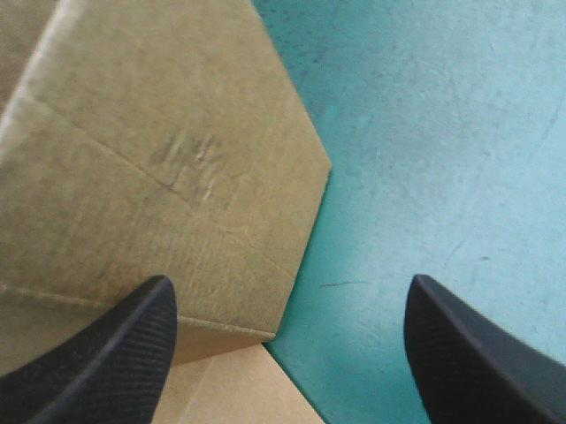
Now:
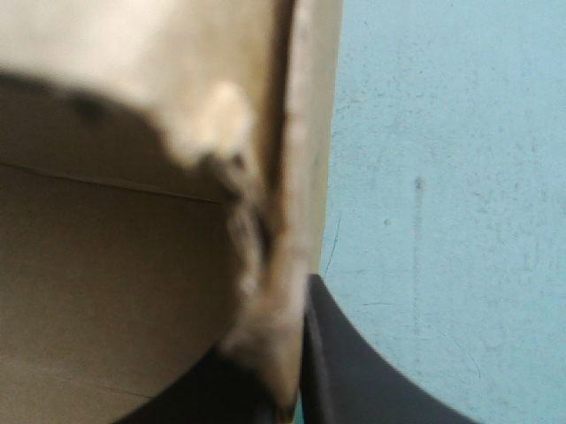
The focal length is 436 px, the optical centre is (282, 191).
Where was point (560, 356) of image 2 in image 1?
out of view
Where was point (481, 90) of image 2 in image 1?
out of view
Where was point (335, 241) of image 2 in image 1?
[554, 124]
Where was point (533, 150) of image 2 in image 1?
out of view
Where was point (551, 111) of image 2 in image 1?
out of view
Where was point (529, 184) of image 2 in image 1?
out of view
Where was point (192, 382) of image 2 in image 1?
on the gripper
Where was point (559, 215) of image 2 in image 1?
out of view
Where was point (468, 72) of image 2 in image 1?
out of view
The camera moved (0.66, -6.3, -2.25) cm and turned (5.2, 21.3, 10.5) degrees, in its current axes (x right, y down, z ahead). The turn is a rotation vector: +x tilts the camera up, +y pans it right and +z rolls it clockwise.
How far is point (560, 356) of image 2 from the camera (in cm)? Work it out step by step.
In image 1: out of view, so can't triangulate
Depth by eye ≈ 26.8 cm
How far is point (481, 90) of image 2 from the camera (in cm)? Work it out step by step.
In image 1: out of view, so can't triangulate
Depth by eye ≈ 34.0 cm
